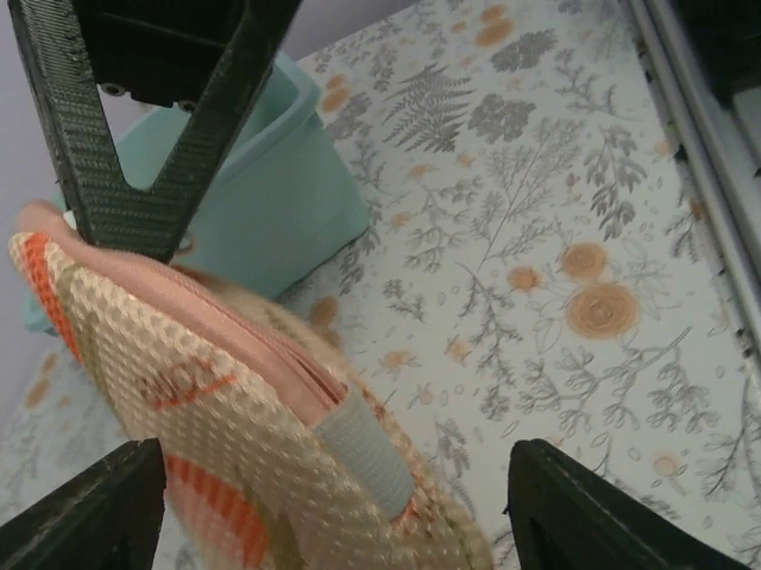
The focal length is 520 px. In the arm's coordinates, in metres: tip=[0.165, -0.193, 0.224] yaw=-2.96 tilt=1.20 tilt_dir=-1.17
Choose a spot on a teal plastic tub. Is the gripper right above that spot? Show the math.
Teal plastic tub: at (282, 202)
Where the gripper would land: (335, 469)
Gap right in the image ≈ -0.116 m
Gap up in the image ≈ 0.268 m
Image right, in the arm's axes = (cos(yaw), sin(yaw)) = (cos(-2.96), sin(-2.96)) = (-0.984, -0.181)
Image up, in the arm's axes = (-sin(yaw), cos(yaw)) = (0.181, -0.984)
Move = gap right × image right + gap up × image up = -0.116 × (-0.984, -0.181) + 0.268 × (0.181, -0.984) = (0.163, -0.243) m
Goal = tip + move = (0.165, -0.193) + (0.163, -0.243) = (0.328, -0.436) m
Length of the move = √(0.163² + (-0.243)²) = 0.293 m
Lined up (within 0.02 m)? 0.293 ≥ 0.02, so no
